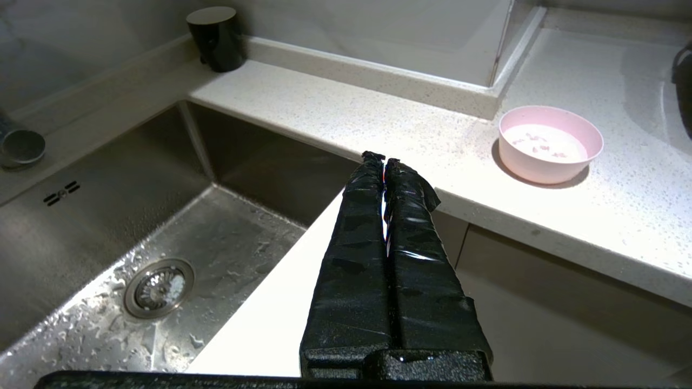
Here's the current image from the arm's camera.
depth reading for point 167,341 - 551 mm.
depth reading for point 303,174 - 573 mm.
depth reading for point 69,47 - 540 mm.
depth reading for point 158,340 - 553 mm.
depth reading for point 591,97 - 555 mm.
depth reading for point 301,34 - 596 mm.
point 82,132 camera depth - 546 mm.
